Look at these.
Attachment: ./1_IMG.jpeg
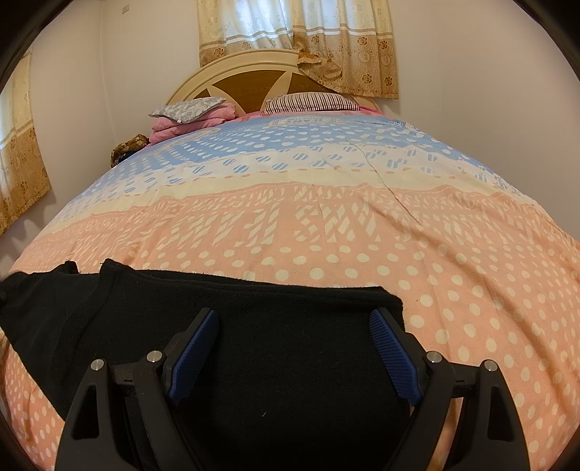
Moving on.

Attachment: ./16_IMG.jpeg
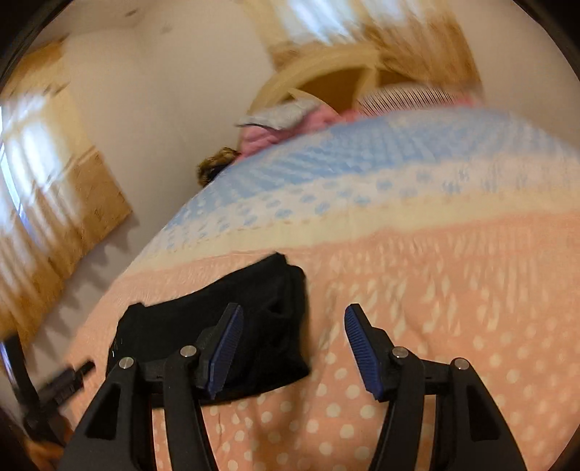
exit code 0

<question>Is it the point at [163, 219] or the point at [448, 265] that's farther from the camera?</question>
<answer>the point at [163, 219]</answer>
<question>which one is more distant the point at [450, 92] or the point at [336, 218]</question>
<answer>the point at [450, 92]</answer>
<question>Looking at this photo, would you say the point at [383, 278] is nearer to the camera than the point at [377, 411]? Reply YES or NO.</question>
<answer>NO</answer>
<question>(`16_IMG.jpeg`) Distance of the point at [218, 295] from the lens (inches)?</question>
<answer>8.8 in</answer>
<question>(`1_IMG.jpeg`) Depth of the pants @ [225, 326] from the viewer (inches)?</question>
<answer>4.4 in</answer>
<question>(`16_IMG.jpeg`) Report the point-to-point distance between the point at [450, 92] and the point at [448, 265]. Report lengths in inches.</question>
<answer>57.0 in</answer>
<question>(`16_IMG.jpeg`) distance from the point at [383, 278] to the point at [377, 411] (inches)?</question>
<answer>4.5 in</answer>
